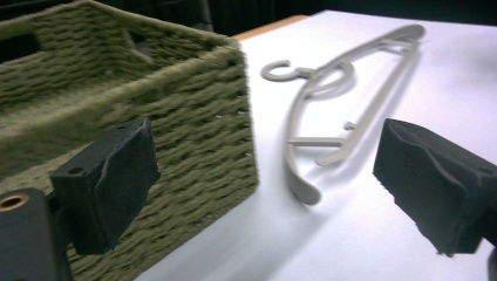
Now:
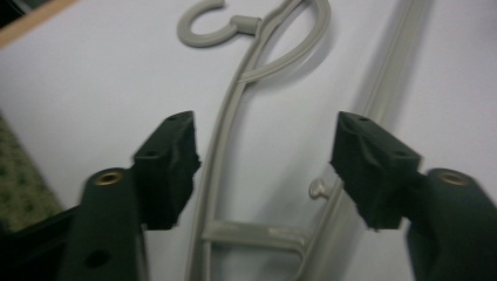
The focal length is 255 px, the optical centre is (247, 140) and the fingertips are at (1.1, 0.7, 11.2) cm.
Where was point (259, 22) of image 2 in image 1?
[312, 71]
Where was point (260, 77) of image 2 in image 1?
[313, 94]
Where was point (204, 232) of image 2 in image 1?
[289, 139]
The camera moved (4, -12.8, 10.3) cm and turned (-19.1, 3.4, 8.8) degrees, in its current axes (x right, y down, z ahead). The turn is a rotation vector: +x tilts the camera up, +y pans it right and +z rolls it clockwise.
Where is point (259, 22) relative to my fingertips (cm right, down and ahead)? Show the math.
In image 1: (312, 71)
Lens distortion: small
Corrected for the turn = (312, 71) rotated by (19.1, -3.4, -8.8) degrees = (286, -42)
Shift in y = -42 − 22 = -64 px
Pixels from centre = -42 − 140 = -182 px
Depth = (focal length × move down − pixels from centre × move ahead) / shift = (255 × (-12.8) − (-182) × 10.3) / (-64) = (-3264 − (-1874.6)) / (-64) = -1389.4 / (-64) = 21.7 cm
Right of the camera = (x − centre x) × depth / focal length = (259 − 247) × 21.7 / 255 = 1.0 cm
Down from the camera = (y − centre y) × depth / focal length = (22 − 140) × 21.7 / 255 = -10.0 cm
From the fingertips = (right, down, depth) − fingertips = (1.0, -10.0, 21.7) − (1.1, 0.7, 11.2) = (-0.1, -10.7, 10.5) cm
Would the fingertips close on that exact spot? no
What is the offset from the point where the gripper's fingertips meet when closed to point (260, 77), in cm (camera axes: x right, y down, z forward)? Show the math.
In image 1: (313, 94)
Lens distortion: small
Corrected for the turn = (313, 94) rotated by (19.1, -3.4, -8.8) degrees = (289, -12)
Shift in y = -12 − 77 = -89 px
Pixels from centre = -12 − 140 = -152 px
Depth = (focal length × move down − pixels from centre × move ahead) / shift = (255 × (-12.8) − (-152) × 10.3) / (-89) = (-3264 − (-1565.6)) / (-89) = -1698.4 / (-89) = 19.1 cm
Right of the camera = (x − centre x) × depth / focal length = (260 − 247) × 19.1 / 255 = 1.0 cm
Down from the camera = (y − centre y) × depth / focal length = (77 − 140) × 19.1 / 255 = -4.7 cm
From the fingertips = (right, down, depth) − fingertips = (1.0, -4.7, 19.1) − (1.1, 0.7, 11.2) = (-0.1, -5.4, 7.9) cm
Would the fingertips close on that exact spot? no
